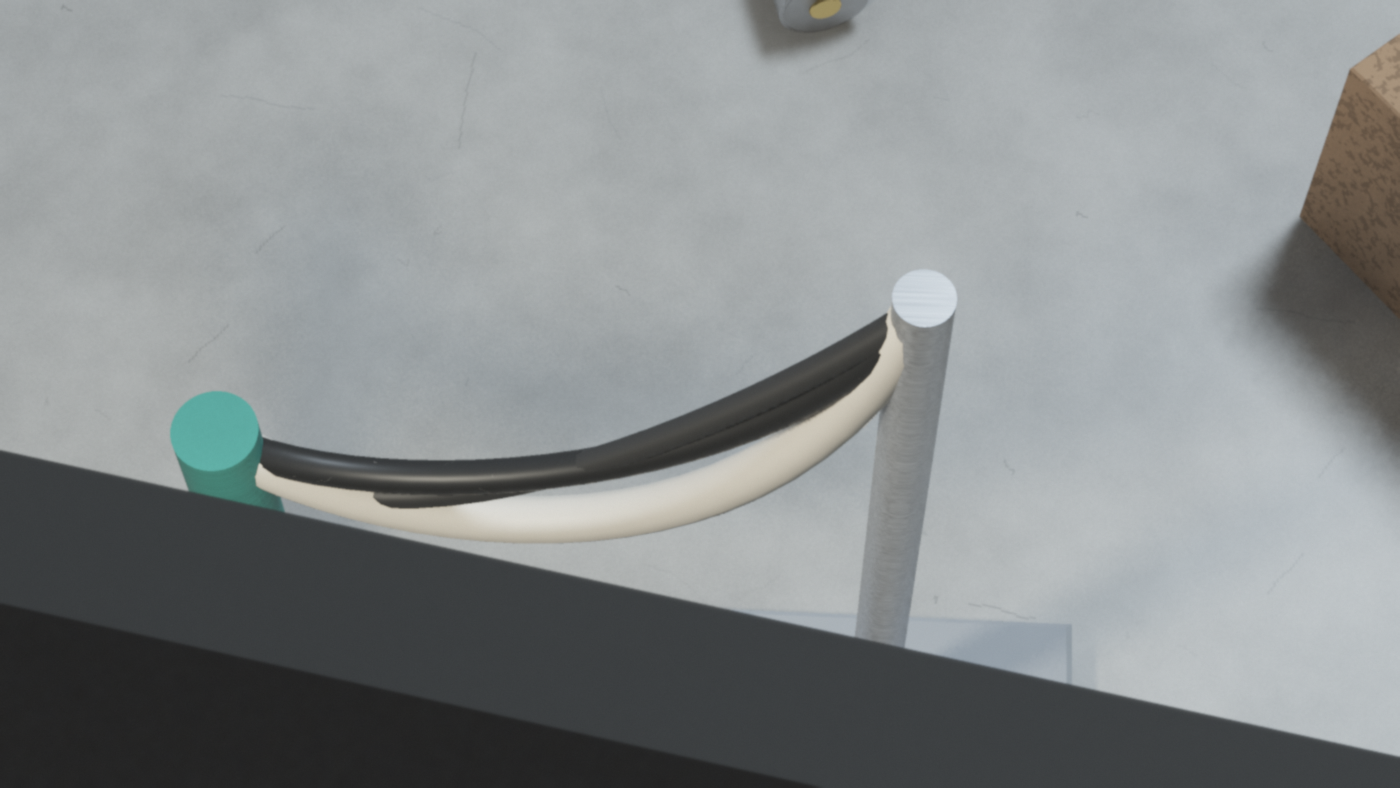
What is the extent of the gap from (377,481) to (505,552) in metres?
0.20

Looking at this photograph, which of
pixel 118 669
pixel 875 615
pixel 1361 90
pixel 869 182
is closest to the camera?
pixel 118 669

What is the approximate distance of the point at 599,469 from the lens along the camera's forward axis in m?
0.83

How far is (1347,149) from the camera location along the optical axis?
1038 millimetres

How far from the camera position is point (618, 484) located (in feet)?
3.45

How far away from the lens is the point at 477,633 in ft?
1.30

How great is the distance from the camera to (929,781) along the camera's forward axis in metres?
0.39

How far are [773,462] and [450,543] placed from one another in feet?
0.82

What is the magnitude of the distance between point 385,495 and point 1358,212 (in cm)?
37.4

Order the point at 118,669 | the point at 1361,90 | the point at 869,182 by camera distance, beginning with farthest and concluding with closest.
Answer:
the point at 869,182 > the point at 1361,90 > the point at 118,669

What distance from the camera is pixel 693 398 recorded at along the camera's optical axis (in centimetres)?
106.5

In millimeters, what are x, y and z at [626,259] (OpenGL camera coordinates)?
(-25, 46, -1087)

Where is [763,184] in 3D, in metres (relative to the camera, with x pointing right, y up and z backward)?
(0.022, 0.072, -1.100)

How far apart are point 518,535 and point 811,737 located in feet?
1.57

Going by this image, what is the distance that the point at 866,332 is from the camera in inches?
29.77

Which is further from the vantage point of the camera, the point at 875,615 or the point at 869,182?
the point at 869,182

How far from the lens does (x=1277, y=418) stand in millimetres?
1061

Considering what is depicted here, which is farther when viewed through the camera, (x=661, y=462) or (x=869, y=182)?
(x=869, y=182)

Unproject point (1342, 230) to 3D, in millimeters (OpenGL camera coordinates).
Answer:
(216, 55, -1073)

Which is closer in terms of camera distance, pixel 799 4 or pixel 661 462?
pixel 661 462

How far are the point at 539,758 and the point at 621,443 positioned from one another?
16.54 inches

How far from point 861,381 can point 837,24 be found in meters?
0.38

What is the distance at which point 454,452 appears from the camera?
1056 mm
